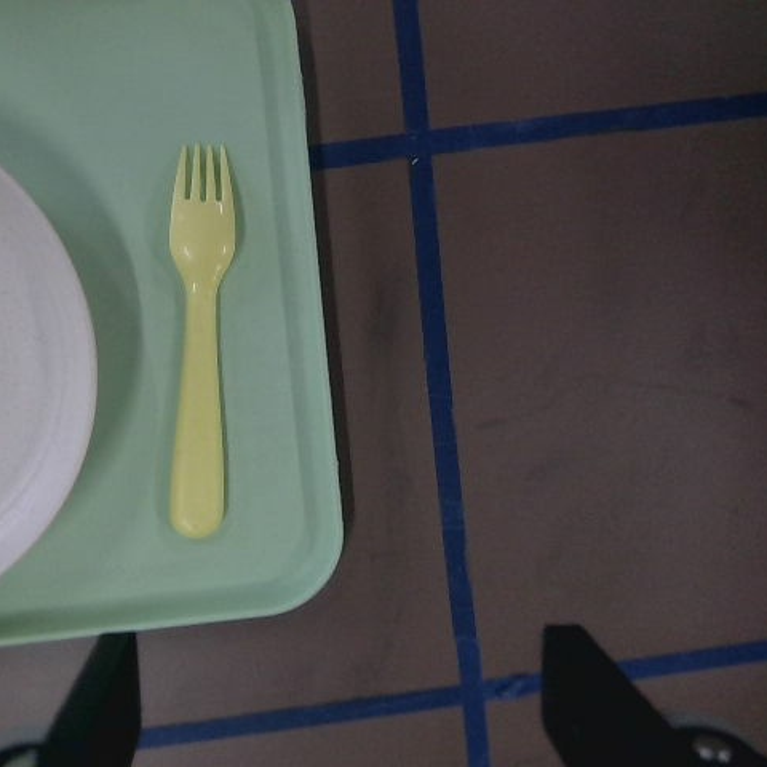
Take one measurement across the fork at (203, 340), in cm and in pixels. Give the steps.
Physical size ≈ 15.9 cm
Edges: (203, 146), (203, 537)
Size in the image = 537 − 146 = 391 px
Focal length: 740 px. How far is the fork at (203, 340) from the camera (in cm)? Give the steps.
Distance = focal length × physical size / size in the image = 740 × 15.9 / 391 = 30.1 cm
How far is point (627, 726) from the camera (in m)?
0.115
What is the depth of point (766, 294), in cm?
31.4
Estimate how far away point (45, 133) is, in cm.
29.2
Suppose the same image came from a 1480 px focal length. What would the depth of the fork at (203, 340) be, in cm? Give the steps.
Distance = focal length × physical size / size in the image = 1480 × 15.9 / 391 = 60.2 cm
